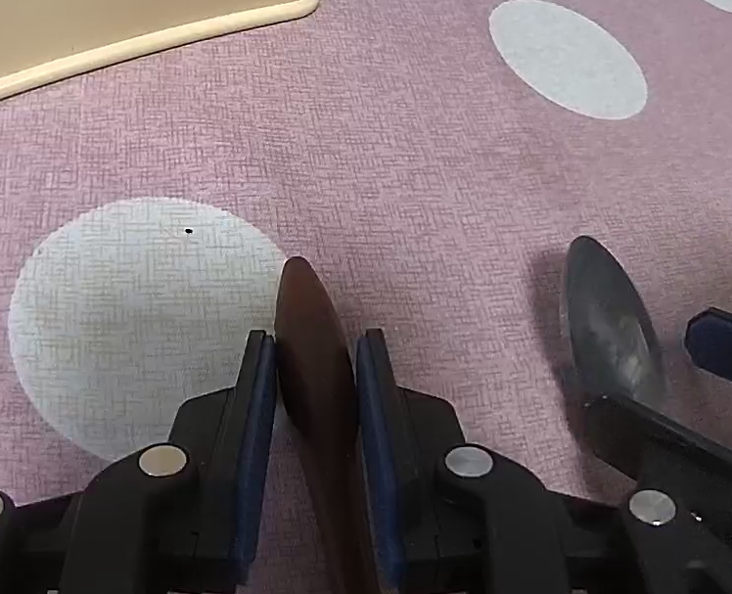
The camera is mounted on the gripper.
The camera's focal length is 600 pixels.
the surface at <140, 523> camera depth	0.069 m
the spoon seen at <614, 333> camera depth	0.139 m
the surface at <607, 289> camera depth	0.144 m
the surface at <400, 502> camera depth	0.080 m
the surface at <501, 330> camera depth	0.152 m
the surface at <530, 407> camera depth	0.144 m
